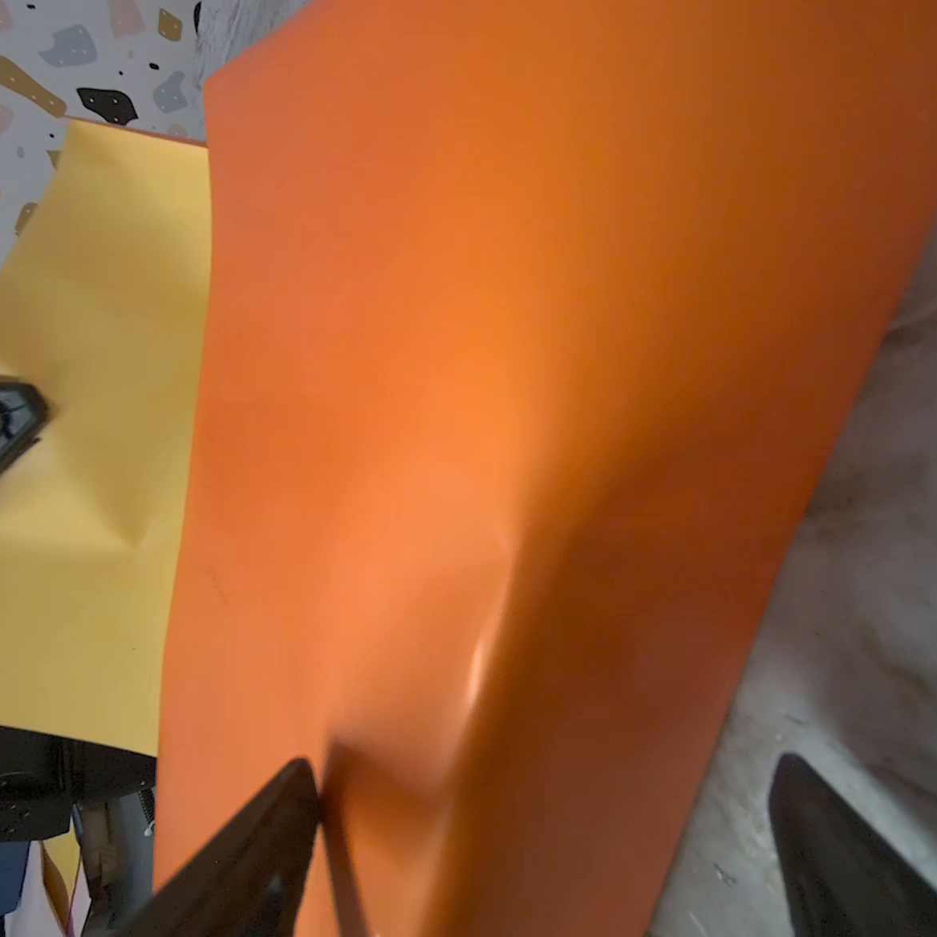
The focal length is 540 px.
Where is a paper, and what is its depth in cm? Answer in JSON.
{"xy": [41, 623], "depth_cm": 22.2}
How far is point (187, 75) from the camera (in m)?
0.544
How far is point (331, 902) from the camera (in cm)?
8.7
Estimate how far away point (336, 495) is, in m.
0.091
